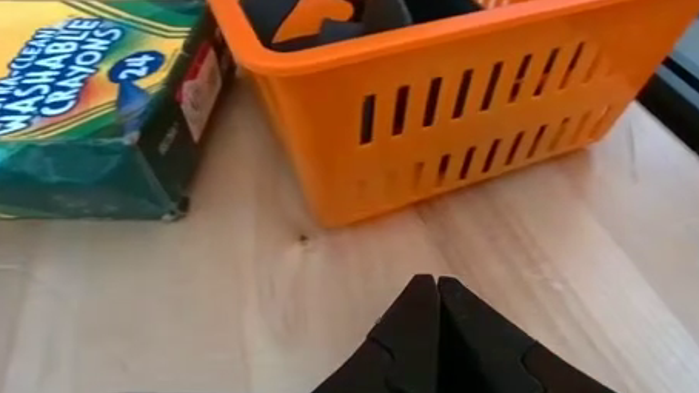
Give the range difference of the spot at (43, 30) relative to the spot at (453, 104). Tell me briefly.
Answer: 50mm farther.
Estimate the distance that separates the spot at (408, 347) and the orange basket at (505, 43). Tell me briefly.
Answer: My estimate is 85mm.
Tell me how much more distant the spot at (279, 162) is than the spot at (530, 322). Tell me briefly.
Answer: 54mm farther.
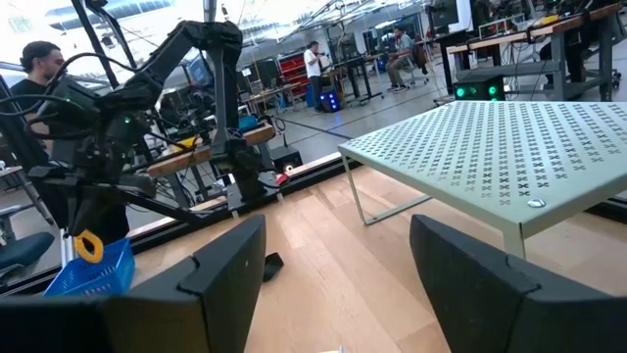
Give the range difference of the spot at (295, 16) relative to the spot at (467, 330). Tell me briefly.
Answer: 4759mm farther.
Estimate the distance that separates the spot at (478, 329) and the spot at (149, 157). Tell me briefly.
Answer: My estimate is 2197mm.
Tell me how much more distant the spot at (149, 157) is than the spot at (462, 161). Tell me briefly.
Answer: 1699mm farther.
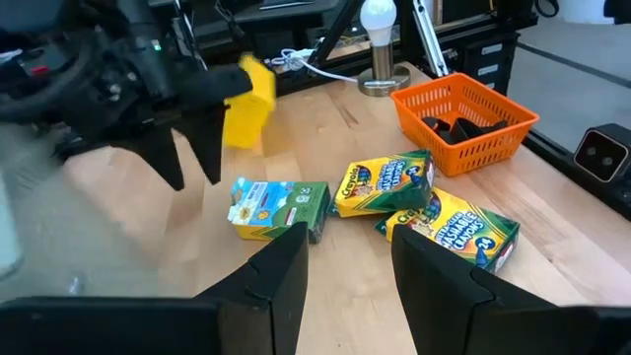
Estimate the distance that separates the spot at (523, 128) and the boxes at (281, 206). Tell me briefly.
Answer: My estimate is 280mm.
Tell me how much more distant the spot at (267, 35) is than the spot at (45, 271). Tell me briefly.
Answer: 560mm farther.
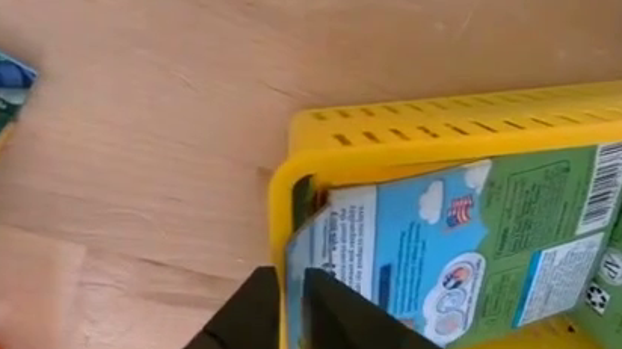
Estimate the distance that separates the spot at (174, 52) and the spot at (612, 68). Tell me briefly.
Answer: My estimate is 137mm.
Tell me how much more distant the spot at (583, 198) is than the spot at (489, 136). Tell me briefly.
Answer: 46mm farther.
